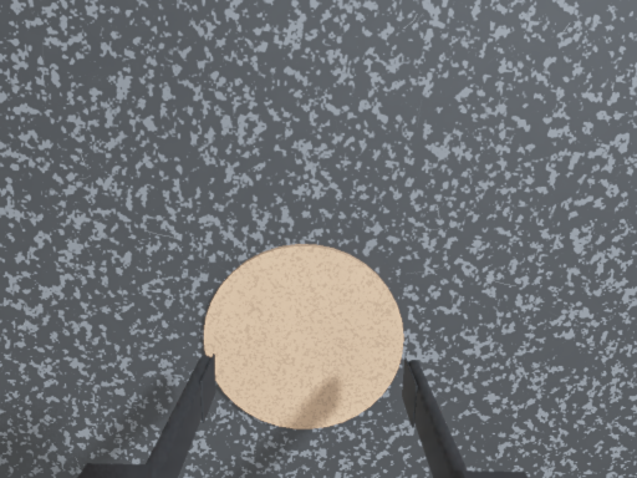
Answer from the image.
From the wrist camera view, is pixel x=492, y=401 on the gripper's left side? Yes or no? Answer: no
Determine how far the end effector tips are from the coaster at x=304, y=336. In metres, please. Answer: 0.036
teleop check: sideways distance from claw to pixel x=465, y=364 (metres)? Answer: right: 0.073
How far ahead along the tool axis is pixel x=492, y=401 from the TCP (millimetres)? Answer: 39
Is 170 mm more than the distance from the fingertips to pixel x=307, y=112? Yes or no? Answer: yes
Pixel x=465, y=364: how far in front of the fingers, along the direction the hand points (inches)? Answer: 1.5
